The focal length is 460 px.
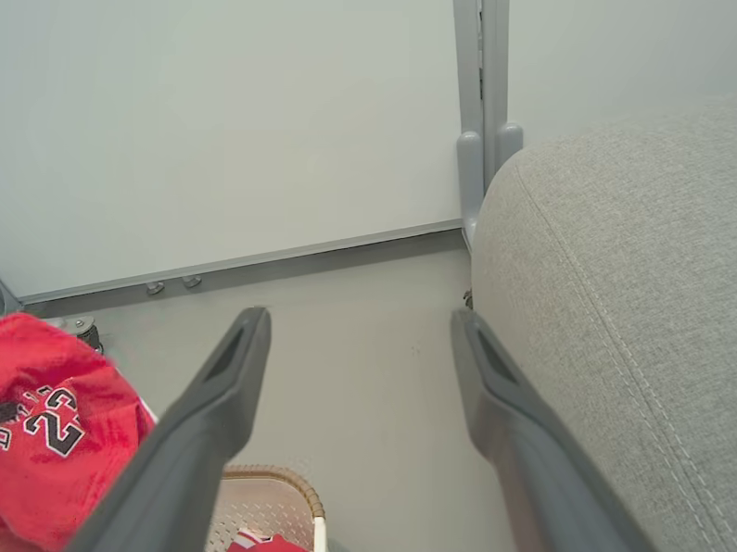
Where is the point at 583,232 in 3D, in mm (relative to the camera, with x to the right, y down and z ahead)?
(148, -30, 322)

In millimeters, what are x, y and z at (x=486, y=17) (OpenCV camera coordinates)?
(166, -367, 653)

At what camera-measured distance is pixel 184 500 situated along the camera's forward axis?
6.4 cm

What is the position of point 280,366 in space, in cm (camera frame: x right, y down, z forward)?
(-14.4, 14.8, 73.2)

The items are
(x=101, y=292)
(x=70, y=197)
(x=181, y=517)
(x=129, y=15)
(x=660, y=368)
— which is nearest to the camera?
(x=181, y=517)

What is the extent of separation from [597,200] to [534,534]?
1.053ft

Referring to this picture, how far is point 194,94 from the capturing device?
691mm

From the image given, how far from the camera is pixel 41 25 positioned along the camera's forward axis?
617 millimetres

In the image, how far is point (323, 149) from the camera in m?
0.75

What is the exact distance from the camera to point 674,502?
195mm

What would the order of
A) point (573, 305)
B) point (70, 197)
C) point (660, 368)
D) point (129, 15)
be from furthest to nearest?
point (70, 197), point (129, 15), point (573, 305), point (660, 368)

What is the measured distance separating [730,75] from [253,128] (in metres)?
0.74

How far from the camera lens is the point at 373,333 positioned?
0.75 meters

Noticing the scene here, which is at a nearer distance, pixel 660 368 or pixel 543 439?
pixel 543 439

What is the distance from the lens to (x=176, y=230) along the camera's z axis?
0.83 metres

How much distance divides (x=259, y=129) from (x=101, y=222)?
0.36m

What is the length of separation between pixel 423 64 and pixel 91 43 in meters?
0.49

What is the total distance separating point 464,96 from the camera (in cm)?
71.5

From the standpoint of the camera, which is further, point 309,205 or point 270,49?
point 309,205

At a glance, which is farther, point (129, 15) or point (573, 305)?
point (129, 15)

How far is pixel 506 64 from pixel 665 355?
1.903 ft

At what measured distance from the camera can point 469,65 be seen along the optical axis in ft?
2.27

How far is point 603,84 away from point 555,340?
58.4cm
